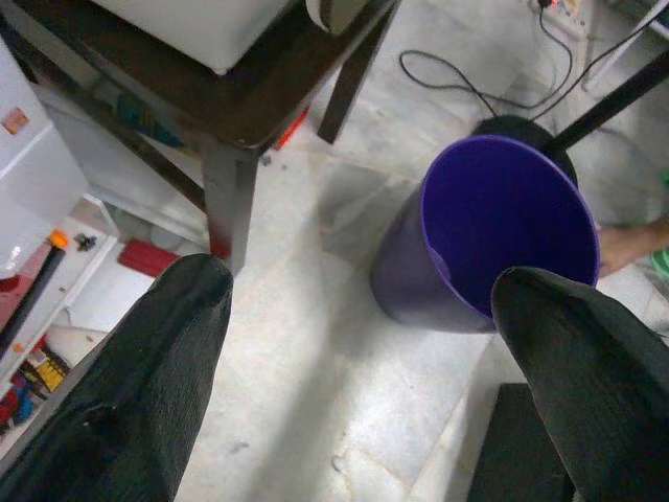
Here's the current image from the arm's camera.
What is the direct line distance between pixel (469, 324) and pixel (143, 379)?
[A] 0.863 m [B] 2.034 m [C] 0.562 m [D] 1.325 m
C

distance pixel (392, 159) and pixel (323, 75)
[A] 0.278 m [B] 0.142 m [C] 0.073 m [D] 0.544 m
D

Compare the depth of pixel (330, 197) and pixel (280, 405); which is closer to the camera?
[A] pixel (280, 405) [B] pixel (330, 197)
A

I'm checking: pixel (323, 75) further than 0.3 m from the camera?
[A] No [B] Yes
B

